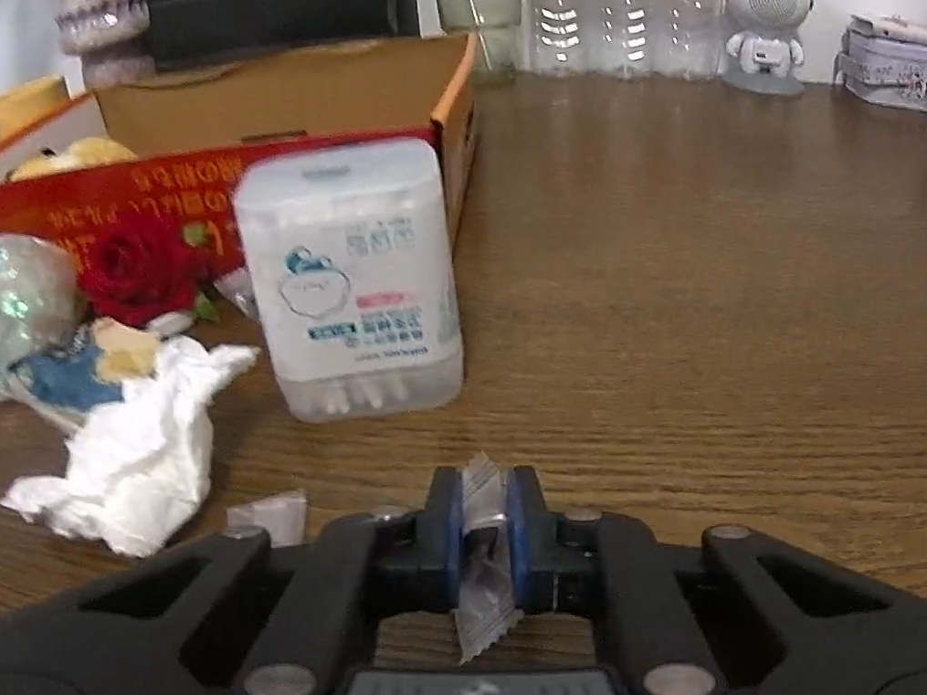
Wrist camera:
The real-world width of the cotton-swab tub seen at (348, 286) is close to 63 mm.
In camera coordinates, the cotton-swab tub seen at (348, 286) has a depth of 203 mm.
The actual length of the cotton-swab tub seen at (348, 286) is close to 92 mm.
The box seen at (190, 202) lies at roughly 293 mm from the camera.
